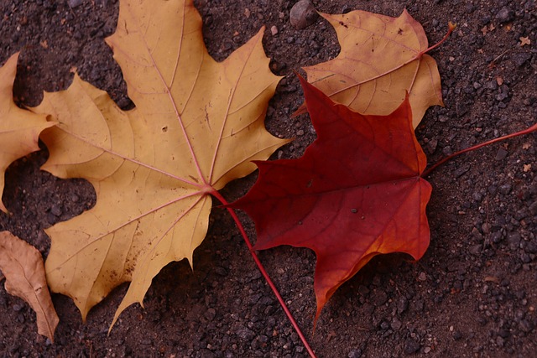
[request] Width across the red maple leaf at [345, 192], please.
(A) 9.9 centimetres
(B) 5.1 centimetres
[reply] (A)
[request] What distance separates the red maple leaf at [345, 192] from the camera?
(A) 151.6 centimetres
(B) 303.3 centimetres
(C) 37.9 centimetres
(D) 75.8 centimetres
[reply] (C)
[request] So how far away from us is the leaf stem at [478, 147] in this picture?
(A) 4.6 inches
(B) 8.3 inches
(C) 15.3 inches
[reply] (C)
